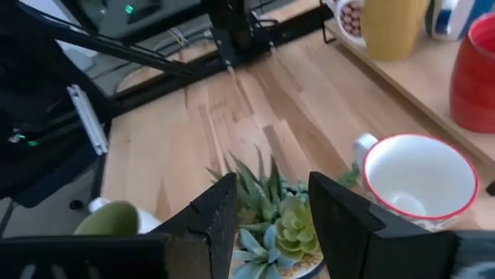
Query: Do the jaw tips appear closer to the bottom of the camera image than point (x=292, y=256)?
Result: No
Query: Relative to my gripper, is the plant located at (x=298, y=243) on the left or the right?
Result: Right
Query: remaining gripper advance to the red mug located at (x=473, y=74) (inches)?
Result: About 5.8 inches
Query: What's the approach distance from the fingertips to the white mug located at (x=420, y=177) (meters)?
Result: About 0.127 meters
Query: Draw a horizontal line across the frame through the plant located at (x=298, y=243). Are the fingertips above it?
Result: Yes
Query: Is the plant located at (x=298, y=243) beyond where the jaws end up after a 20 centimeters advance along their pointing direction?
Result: No
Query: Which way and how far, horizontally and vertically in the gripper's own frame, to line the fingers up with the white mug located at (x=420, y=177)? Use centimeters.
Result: Right: 16.0 centimeters; down: 6.8 centimeters
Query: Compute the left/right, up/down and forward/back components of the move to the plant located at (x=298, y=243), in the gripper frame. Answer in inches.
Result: Right: 1.3 inches; down: 4.6 inches; forward: 3.5 inches
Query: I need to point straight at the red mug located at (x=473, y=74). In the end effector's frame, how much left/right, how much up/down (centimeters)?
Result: Right: 20.0 centimeters; up: 3.1 centimeters
